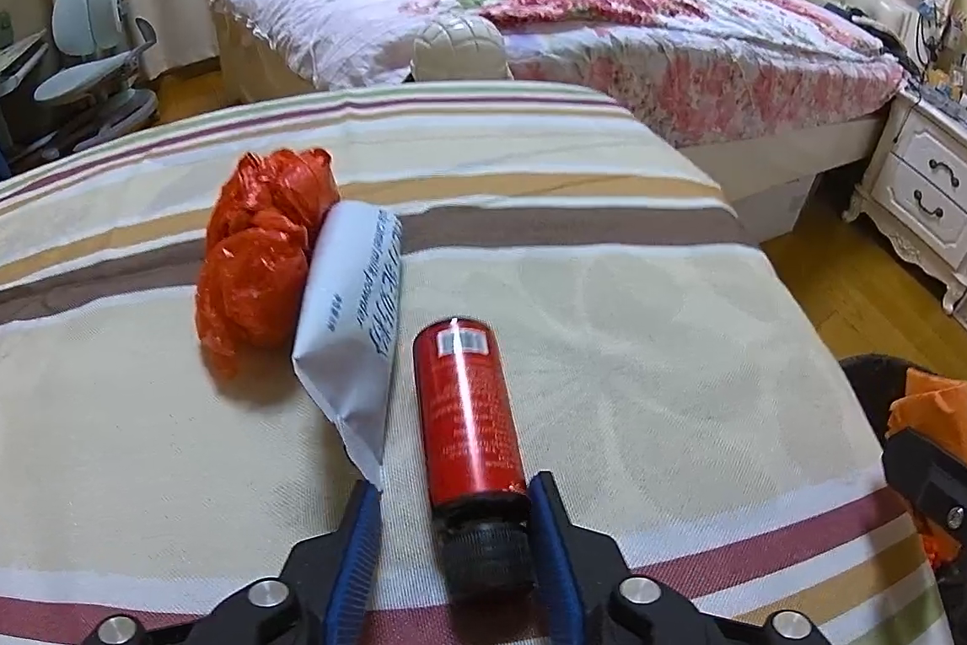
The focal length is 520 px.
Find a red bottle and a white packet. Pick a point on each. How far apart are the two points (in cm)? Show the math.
Red bottle: pixel (475, 475), depth: about 11.0 cm
White packet: pixel (349, 312), depth: about 12.7 cm
Gap across the image: about 4.8 cm
Depth gap = 12.7 - 11.0 = 1.7 cm
Straight-line distance = sqrt(gap across the image^2 + depth gap^2) = sqrt(4.8^2 + 1.7^2) = 5.1 cm
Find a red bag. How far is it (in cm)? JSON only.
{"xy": [269, 212], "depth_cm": 14.3}
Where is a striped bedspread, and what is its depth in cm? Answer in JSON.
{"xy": [12, 453], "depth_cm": 12.8}
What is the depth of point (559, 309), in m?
0.170
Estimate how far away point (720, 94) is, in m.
0.661
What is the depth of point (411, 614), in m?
0.108
